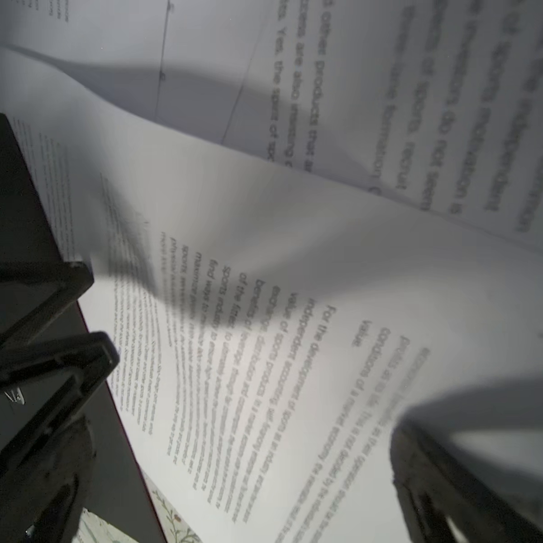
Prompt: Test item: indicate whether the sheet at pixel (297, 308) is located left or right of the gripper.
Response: Right.

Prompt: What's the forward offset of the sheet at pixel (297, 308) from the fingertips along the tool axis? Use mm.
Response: 24 mm.

